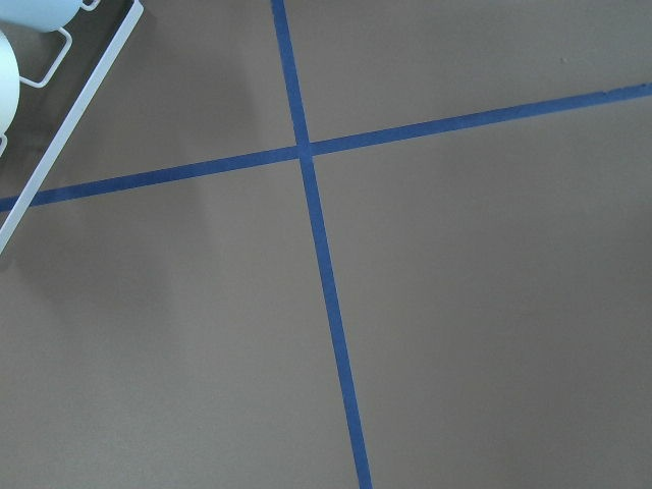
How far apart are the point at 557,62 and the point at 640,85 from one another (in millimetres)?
67

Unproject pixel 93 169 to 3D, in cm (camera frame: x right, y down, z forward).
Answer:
(-17.4, -5.8, 35.3)

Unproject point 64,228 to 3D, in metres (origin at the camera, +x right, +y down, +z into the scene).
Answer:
(-0.195, -0.014, 0.353)

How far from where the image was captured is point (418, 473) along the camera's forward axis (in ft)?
1.186

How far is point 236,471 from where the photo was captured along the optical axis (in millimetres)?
358

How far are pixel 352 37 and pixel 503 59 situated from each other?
0.115 metres

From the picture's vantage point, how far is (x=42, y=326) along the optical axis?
0.353m

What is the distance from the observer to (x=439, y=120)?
0.358 meters

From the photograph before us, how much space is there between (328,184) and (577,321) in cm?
21.7

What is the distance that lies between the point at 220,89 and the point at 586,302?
0.321 m

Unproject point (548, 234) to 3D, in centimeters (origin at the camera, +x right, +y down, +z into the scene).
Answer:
(16.9, -1.0, 36.1)

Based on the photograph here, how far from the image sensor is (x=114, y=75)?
1.155ft

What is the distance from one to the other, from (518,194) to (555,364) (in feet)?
0.438

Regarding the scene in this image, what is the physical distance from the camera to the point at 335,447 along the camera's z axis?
1.180ft

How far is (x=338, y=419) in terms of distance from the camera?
35.9cm

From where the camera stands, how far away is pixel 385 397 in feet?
1.182

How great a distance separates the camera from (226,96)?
0.354 metres

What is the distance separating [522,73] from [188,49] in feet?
0.825
